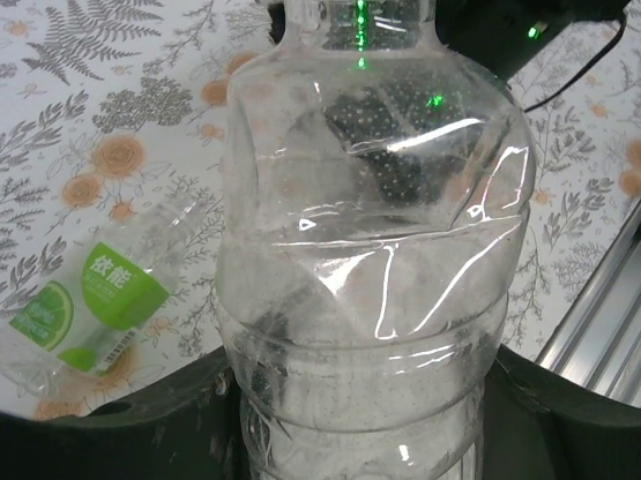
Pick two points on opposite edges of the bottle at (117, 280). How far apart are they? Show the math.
Real size ~ 17.9 cm
Endpoints: (21, 385), (194, 199)
Size in pixels = sqrt((194 - 21)**2 + (385 - 199)**2) = 254 px
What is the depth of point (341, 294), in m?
0.06
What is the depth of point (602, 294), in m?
0.41
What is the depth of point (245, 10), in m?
0.46
